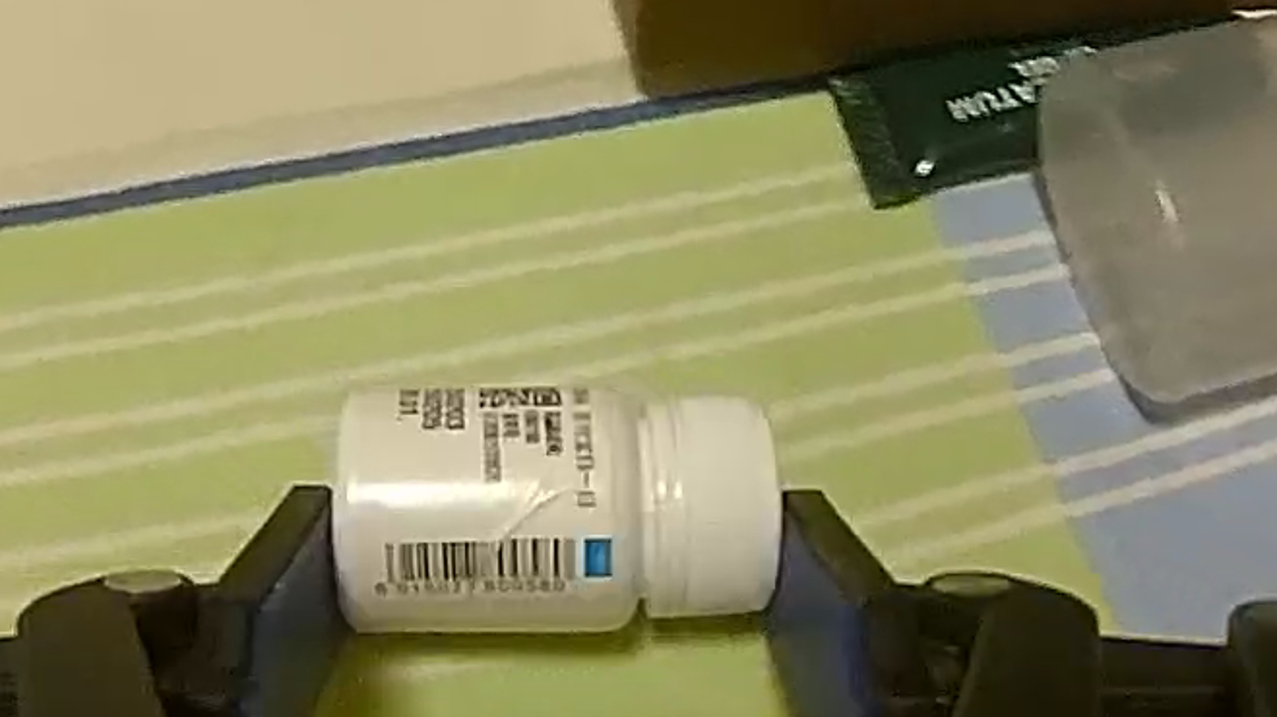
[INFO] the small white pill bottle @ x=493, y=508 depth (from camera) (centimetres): 14.3
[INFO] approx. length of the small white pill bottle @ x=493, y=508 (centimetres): 4.6
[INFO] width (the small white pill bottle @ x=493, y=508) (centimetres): 2.7
